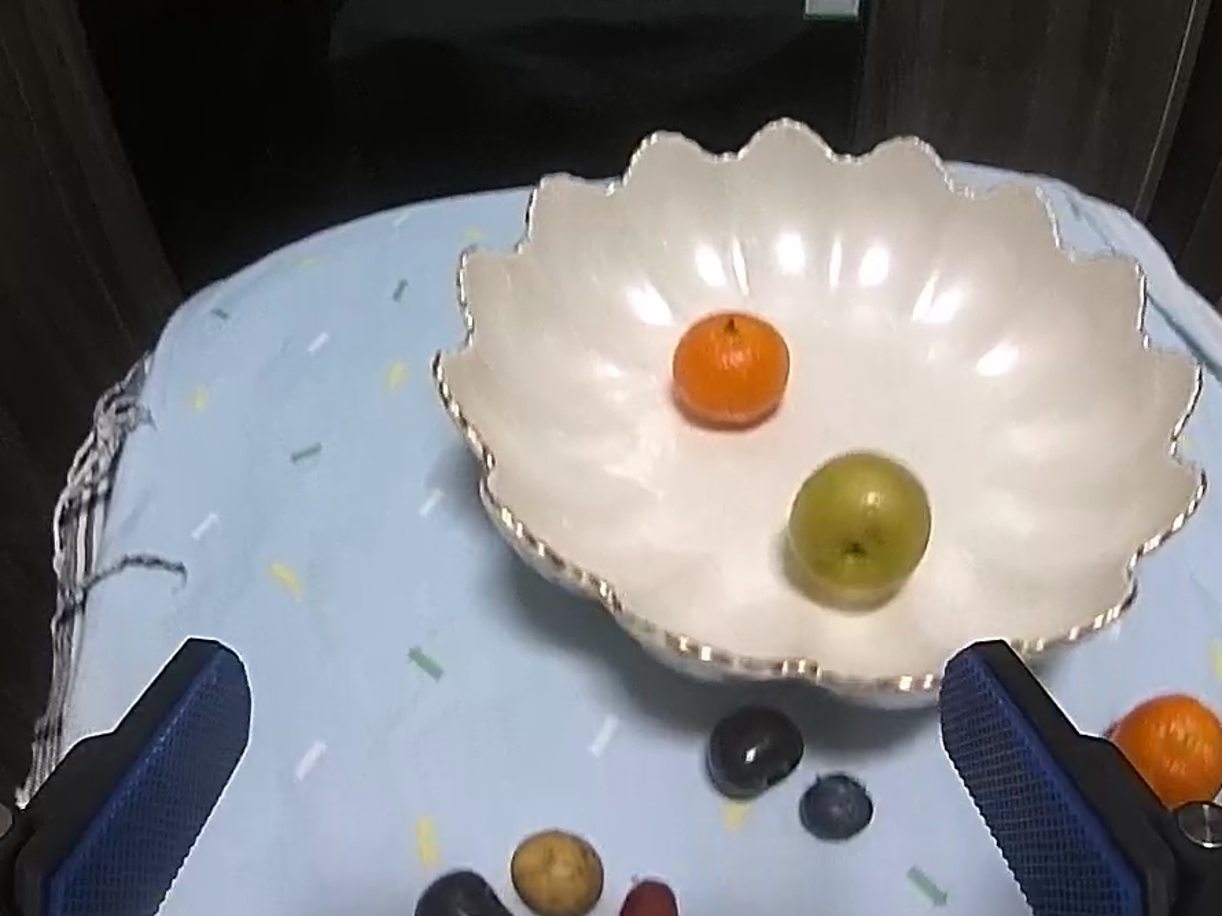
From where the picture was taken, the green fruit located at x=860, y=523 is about 9.9 inches away.
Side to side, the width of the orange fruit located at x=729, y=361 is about 1.8 inches.
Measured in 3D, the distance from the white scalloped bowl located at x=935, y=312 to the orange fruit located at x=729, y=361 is 4.7 inches.
